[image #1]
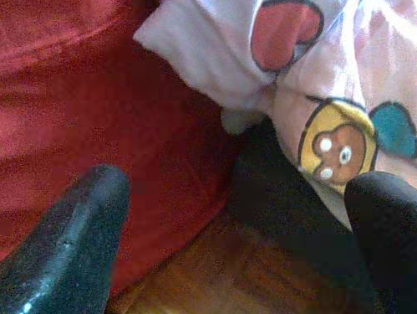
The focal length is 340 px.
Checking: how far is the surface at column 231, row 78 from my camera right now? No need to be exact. 28 centimeters or so.
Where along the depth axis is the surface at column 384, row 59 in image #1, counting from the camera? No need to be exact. Close to 25 centimeters.
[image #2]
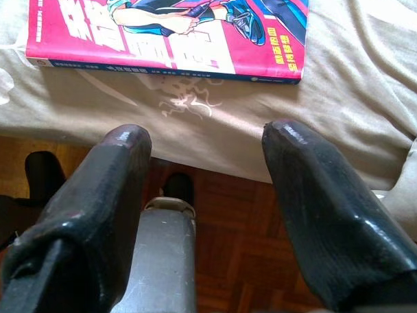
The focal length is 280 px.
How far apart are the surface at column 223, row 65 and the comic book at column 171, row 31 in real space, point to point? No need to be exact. 5 centimeters
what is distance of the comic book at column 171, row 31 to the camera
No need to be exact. About 22 centimeters.
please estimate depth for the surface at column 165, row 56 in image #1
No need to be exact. The camera is 26 centimeters from the surface at column 165, row 56 in image #1.
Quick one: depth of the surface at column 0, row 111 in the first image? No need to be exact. 23 centimeters from the camera.
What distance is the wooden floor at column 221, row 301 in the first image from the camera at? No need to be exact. Looks like 56 centimeters.
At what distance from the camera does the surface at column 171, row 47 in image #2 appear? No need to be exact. 22 centimeters.
